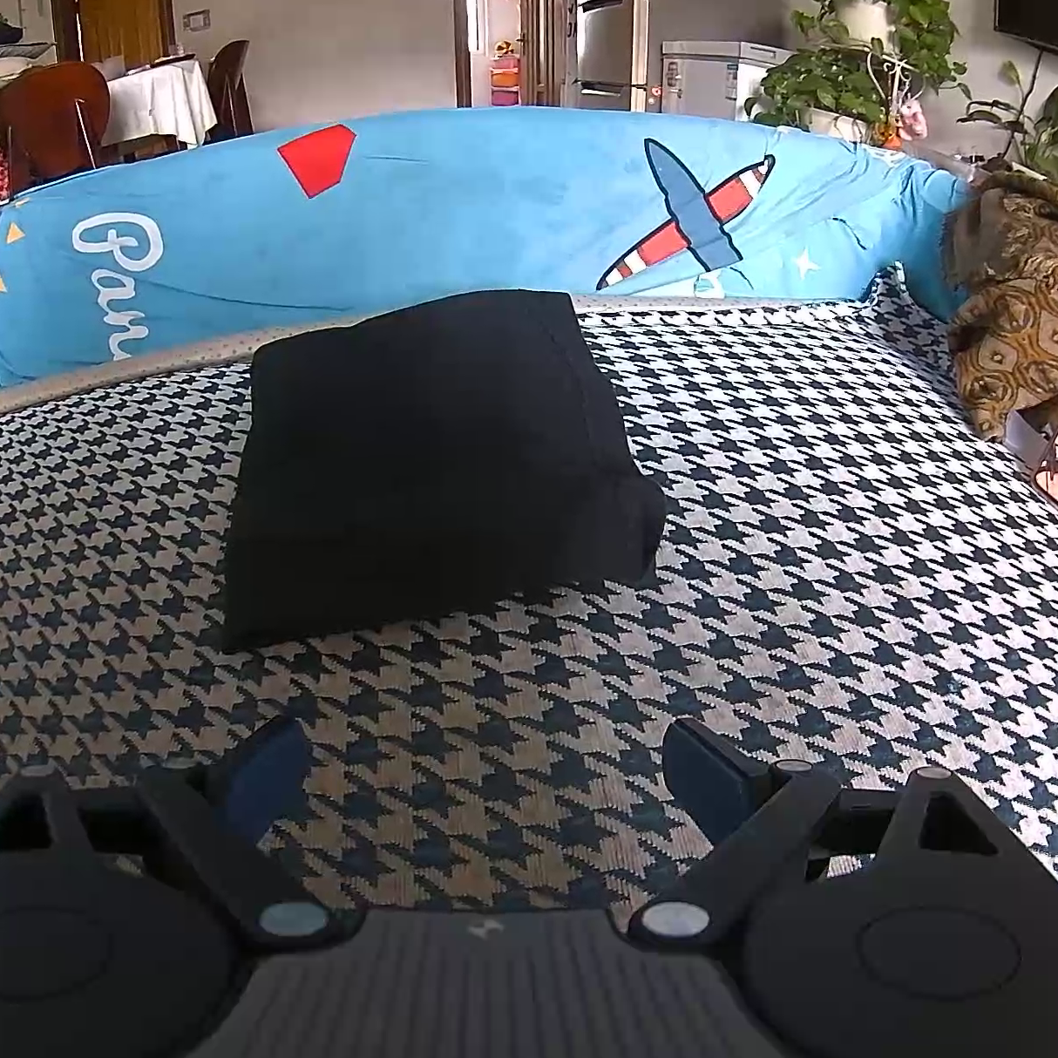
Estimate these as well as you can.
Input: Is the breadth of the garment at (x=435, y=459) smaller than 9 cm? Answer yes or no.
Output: no
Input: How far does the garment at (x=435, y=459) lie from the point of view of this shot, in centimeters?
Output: Estimated at 29.6 cm.
